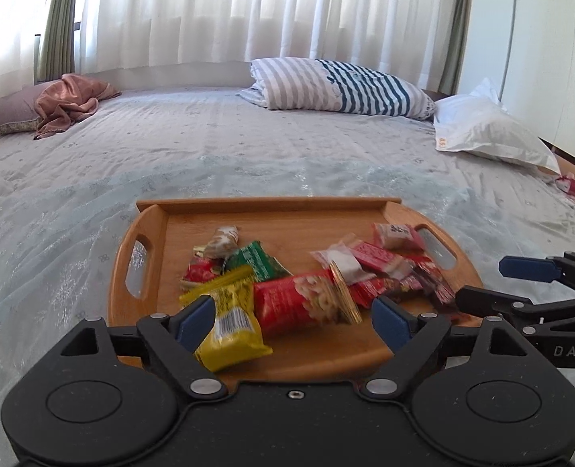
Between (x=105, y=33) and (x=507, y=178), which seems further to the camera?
(x=105, y=33)

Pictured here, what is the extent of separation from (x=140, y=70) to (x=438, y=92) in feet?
5.88

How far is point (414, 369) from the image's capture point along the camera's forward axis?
6.5cm

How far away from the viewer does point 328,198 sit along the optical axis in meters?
0.41

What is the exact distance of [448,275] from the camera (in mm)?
303

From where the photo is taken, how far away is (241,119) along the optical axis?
2.854 ft

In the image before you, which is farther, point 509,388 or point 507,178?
point 507,178

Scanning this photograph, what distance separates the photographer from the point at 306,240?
0.35 meters

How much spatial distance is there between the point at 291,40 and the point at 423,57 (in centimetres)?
83.4

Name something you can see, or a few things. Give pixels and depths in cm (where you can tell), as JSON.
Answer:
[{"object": "red packet", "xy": [298, 303], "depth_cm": 22.1}, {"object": "green packet", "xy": [257, 259]}, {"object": "grey bedspread", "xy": [217, 155]}, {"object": "white pillow", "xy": [486, 131], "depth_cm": 81.1}, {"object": "yellow packet", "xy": [229, 327], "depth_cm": 19.3}, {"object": "pink blanket", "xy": [73, 102]}]

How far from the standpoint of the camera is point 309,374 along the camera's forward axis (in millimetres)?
186

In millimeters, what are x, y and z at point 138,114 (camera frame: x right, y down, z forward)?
(-500, -392, 857)

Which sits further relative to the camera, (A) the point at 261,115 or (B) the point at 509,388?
(A) the point at 261,115

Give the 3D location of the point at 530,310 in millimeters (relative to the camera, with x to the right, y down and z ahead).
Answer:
(128, 42, 116)

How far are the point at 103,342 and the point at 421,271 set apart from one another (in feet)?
0.96

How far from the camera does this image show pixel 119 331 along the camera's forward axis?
3.47 inches

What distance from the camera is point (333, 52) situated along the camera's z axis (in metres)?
1.42

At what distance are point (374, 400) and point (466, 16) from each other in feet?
6.88
